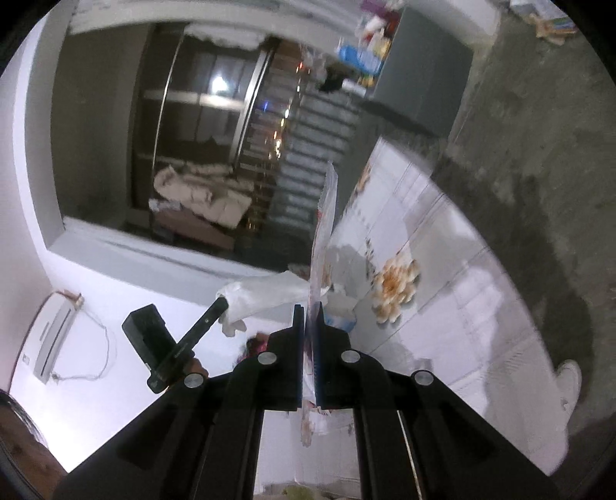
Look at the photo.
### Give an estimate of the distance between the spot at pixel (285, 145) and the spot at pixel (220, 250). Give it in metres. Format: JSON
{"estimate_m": 1.244}

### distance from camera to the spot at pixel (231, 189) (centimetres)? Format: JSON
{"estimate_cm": 207.0}

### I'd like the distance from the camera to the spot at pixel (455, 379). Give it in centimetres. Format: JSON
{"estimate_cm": 15.7}

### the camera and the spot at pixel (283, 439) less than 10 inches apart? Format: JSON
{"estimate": false}

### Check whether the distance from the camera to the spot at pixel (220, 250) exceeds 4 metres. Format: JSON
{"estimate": false}

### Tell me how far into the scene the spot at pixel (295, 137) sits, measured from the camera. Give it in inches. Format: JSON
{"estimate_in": 85.5}

